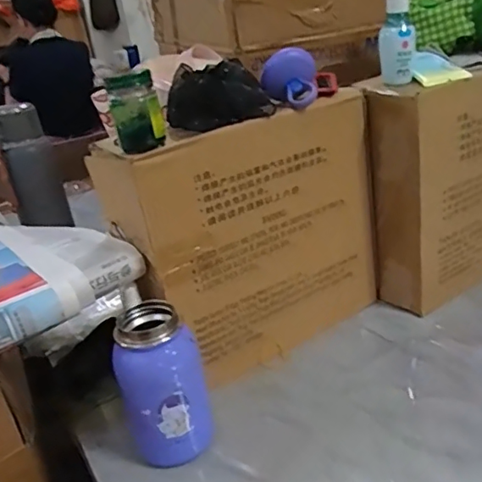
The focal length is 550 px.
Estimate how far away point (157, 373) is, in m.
0.464
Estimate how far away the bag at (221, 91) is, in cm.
54.2
